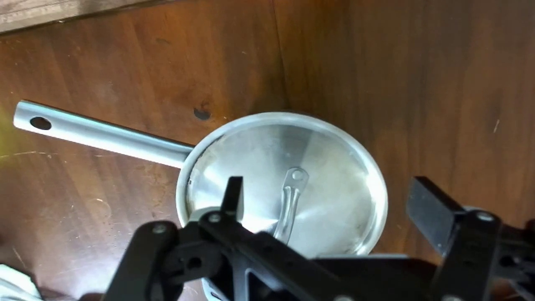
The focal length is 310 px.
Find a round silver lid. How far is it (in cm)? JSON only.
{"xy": [305, 166], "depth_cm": 26.1}
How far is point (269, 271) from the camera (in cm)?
8.1
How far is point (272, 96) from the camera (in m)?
0.336
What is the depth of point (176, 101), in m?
0.341
